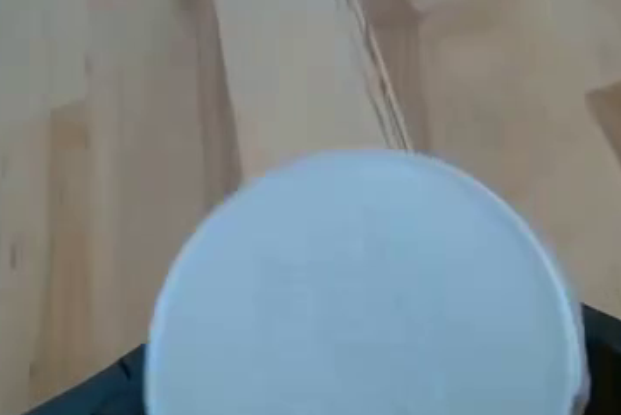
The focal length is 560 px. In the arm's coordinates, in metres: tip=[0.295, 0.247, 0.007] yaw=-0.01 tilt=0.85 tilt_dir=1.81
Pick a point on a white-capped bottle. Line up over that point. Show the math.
White-capped bottle: pixel (361, 334)
Where the gripper would land: (400, 308)
Offset right in the picture ≈ 0.003 m
Offset up in the picture ≈ -0.016 m
Picture right, in the arm's axes = (cos(yaw), sin(yaw)) = (cos(-0.01), sin(-0.01)) = (1.000, -0.010)
Picture up, in the arm's axes = (-sin(yaw), cos(yaw)) = (0.010, 1.000)
Move = offset right × picture right + offset up × picture up = 0.003 × (1.000, -0.010) + (-0.016) × (0.010, 1.000) = (0.003, -0.016) m
New position = tip + move = (0.295, 0.247) + (0.003, -0.016) = (0.298, 0.231) m
Length of the move = √(0.003² + (-0.016)²) = 0.016 m
Already lined up (within 0.02 m)? 0.016 < 0.02, so yes
